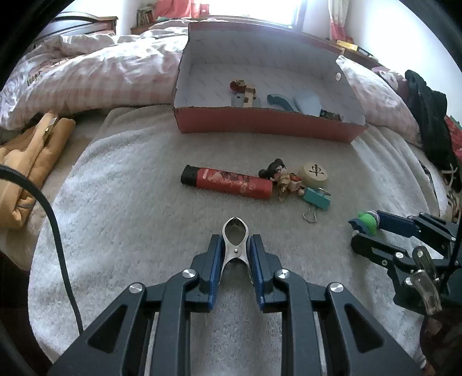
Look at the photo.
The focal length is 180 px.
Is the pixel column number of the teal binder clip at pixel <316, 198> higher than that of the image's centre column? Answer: Yes.
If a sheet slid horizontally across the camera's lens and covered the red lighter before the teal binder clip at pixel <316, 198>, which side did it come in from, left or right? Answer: Left.
